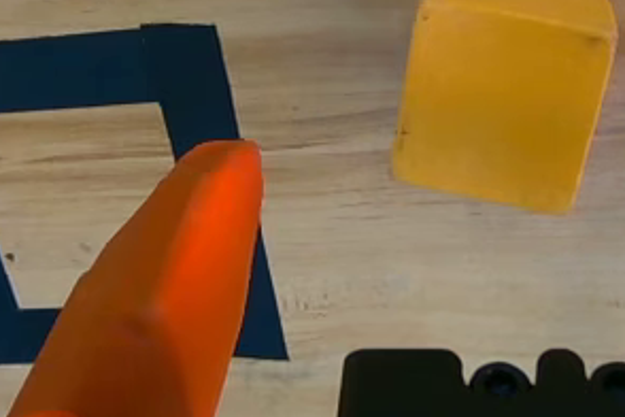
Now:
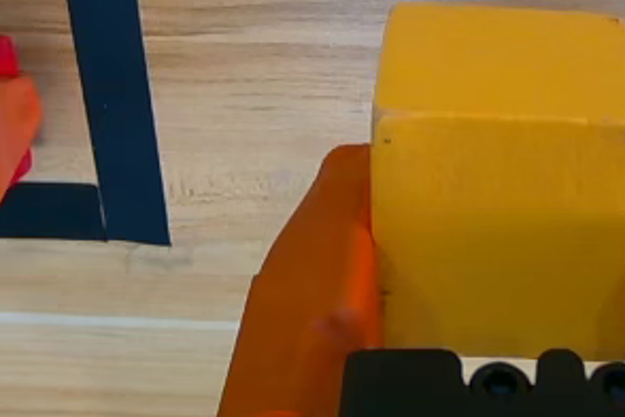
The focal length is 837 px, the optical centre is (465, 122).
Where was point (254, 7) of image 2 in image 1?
[357, 115]
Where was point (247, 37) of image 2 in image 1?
[352, 146]
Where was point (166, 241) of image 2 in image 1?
[285, 355]
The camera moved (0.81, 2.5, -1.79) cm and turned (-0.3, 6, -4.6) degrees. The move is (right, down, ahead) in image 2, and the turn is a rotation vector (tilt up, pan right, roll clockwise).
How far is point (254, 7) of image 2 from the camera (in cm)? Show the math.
Match in image 1: (357, 115)
Lens distortion: small
Without the rotation = (357, 115) rotated by (0.3, -6, 4.6) degrees = (268, 98)
Shift in y = 98 − 7 = 91 px
Pixels from centre = 98 − 122 = -24 px
Depth = (focal length × move down − pixels from centre × move ahead) / shift = (837 × 2.5 − (-24) × (-1.79)) / 91 = (2092.5 − 42.96) / 91 = 2049.54 / 91 = 22.5 cm
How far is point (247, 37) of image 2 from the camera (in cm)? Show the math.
Match in image 1: (352, 146)
Lens distortion: small
Without the rotation = (352, 146) rotated by (0.3, -6, 4.6) degrees = (260, 129)
Shift in y = 129 − 37 = 92 px
Pixels from centre = 129 − 122 = 7 px
Depth = (focal length × move down − pixels from centre × move ahead) / shift = (837 × 2.5 − 7 × (-1.79)) / 92 = (2092.5 − (-12.53)) / 92 = 2105.03 / 92 = 22.9 cm
